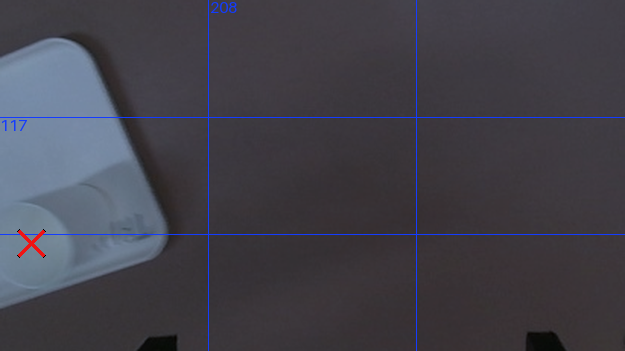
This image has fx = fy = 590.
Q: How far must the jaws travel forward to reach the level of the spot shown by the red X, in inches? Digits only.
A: 12.1
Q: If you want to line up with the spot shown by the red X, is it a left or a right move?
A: left
